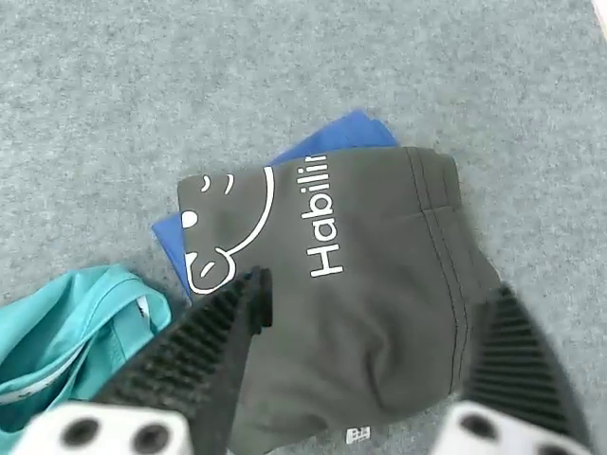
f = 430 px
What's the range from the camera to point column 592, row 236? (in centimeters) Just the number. 30.4
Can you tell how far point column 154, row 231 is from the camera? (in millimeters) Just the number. 267
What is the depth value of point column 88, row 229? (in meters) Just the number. 0.267
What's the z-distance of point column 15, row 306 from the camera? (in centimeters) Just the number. 23.7
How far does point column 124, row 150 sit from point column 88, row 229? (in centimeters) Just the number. 5.6
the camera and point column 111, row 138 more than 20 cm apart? yes
